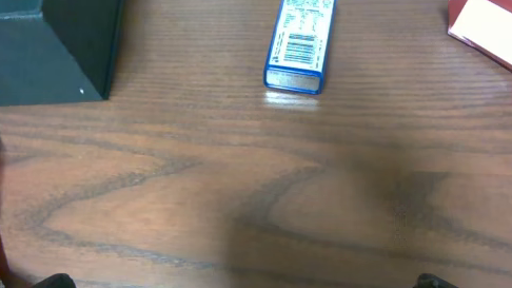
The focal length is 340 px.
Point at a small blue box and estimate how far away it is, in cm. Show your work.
Position in the image: (302, 30)
Edge pixels: (273, 35), (328, 44)
Apparent span = sqrt((328 - 273)^2 + (44 - 35)^2) = 56 px
True span ≈ 3.7 cm
Depth = focal length * true span / apparent span = 340 * 3.7 / 56 = 22.5 cm
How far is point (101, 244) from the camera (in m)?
0.206
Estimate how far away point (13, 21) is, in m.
0.174
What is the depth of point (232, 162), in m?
0.223
